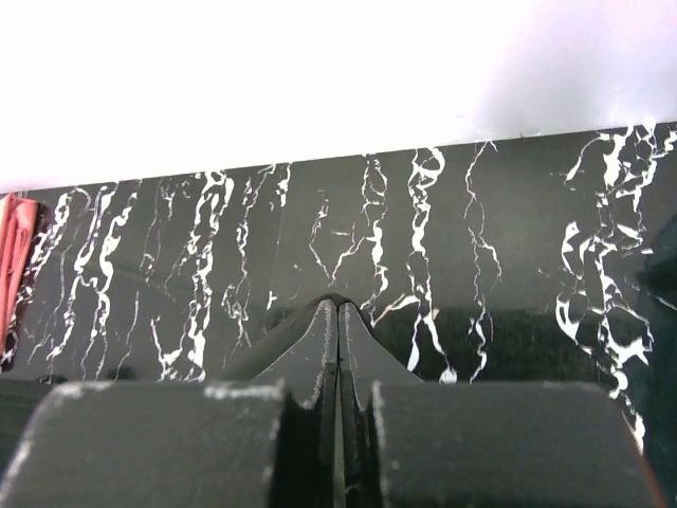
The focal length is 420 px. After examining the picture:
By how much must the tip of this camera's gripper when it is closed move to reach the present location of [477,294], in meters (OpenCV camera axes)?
(0.097, 0.006, 0.144)

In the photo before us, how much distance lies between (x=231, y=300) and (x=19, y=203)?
36.2cm

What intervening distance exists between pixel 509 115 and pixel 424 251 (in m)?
0.114

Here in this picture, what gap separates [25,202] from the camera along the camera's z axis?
52.4 centimetres

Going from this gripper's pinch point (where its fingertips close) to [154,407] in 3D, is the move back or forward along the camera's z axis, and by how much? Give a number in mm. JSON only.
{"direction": "back", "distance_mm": 116}

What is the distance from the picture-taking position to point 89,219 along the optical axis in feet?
1.584

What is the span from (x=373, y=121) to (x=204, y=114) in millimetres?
137

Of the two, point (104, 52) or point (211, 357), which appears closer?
point (104, 52)

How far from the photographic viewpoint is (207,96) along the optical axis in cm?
30.9

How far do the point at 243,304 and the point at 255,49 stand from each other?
206 millimetres

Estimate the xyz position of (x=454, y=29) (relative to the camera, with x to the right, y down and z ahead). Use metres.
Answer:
(0.061, -0.126, 0.226)

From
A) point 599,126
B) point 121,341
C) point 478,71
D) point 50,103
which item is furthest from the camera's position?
point 121,341

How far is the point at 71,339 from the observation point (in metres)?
0.439

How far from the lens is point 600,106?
273 millimetres

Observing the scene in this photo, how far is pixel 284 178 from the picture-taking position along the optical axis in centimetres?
38.9

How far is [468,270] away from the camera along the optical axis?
0.985ft

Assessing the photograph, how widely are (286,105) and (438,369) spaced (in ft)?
0.730

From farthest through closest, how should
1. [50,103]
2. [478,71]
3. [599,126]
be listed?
[50,103]
[599,126]
[478,71]

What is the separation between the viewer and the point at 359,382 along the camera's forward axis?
0.262ft

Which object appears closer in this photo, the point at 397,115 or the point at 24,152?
the point at 397,115

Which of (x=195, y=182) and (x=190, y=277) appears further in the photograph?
(x=195, y=182)

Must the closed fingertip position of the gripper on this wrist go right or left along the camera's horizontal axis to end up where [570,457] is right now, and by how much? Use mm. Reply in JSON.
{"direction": "right", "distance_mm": 19}

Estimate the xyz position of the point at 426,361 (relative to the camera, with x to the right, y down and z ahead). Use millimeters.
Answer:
(60, 73, 294)

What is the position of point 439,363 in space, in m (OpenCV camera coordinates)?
(0.068, 0.074, 0.290)

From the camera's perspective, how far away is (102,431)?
0.105 ft

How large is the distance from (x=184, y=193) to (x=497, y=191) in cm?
30.9

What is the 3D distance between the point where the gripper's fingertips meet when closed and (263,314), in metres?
0.218
